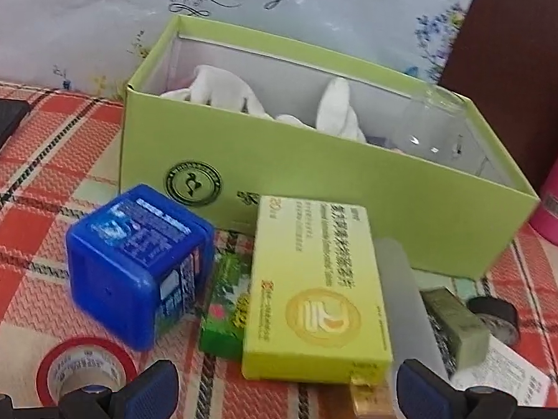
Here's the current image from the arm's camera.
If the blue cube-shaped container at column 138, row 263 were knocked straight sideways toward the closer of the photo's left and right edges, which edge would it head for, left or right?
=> left
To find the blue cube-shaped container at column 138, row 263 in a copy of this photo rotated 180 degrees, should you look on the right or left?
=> right
